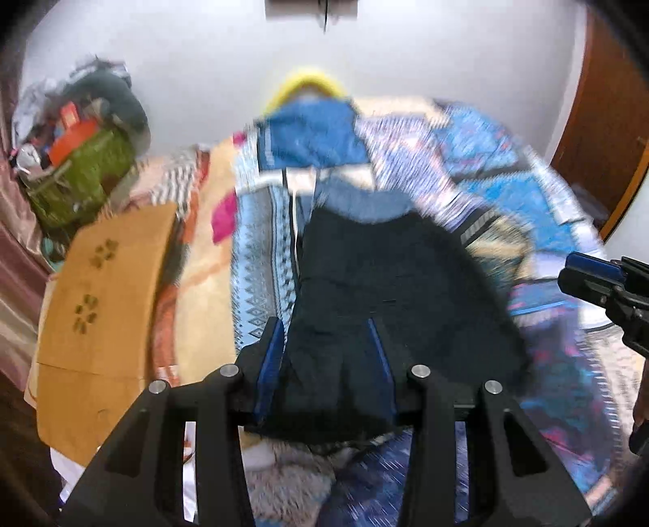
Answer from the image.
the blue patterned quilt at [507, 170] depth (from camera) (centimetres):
41.1
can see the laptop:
no
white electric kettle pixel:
not in view
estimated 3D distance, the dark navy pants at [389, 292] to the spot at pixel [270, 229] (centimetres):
17.9
